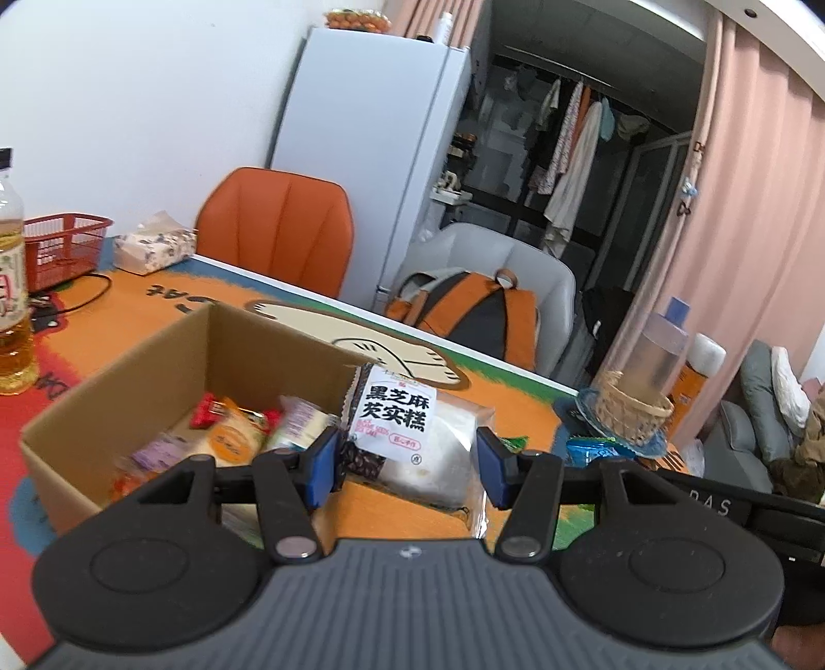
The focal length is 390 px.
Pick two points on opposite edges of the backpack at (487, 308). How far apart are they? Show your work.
True size ≈ 34.4 cm
Endpoints: (407, 278), (538, 327)
Size in the image = √((538 − 407)² + (327 − 278)²) = 140 px
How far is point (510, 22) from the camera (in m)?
1.880
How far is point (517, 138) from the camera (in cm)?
299.6
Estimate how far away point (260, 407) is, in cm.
31.4
